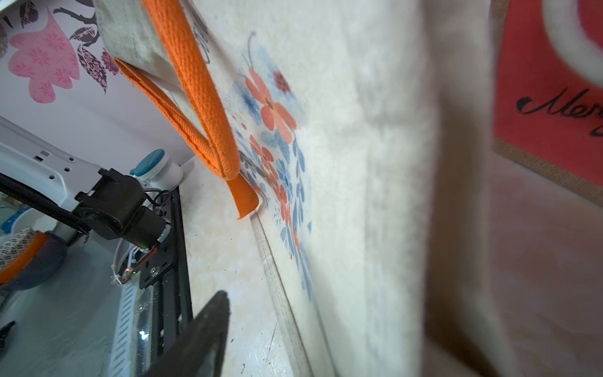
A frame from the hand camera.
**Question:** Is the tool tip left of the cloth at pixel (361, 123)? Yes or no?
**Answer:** yes

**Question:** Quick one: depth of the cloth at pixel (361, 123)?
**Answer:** Its depth is about 4.3 centimeters.

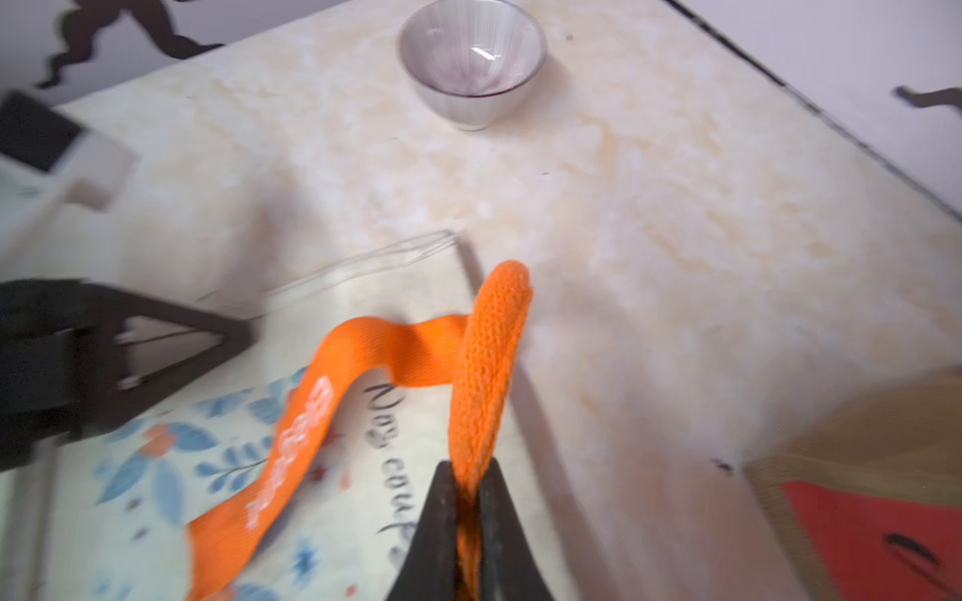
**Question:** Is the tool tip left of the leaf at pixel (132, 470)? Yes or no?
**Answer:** no

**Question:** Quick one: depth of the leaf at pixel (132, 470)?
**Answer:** Its depth is about 20.0 centimeters.

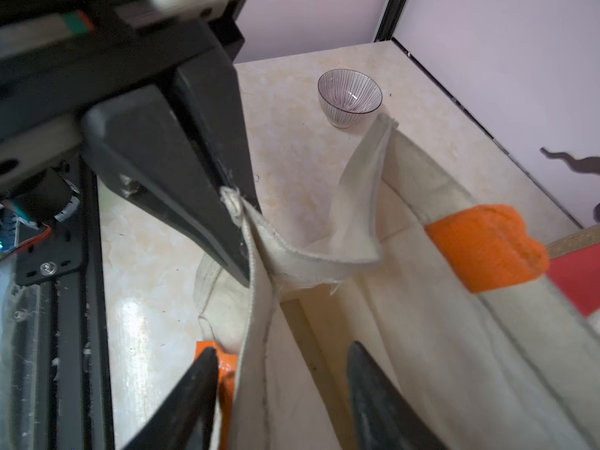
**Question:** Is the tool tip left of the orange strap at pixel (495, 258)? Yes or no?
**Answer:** yes

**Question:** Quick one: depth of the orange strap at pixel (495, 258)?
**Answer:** Its depth is about 12.4 centimeters.

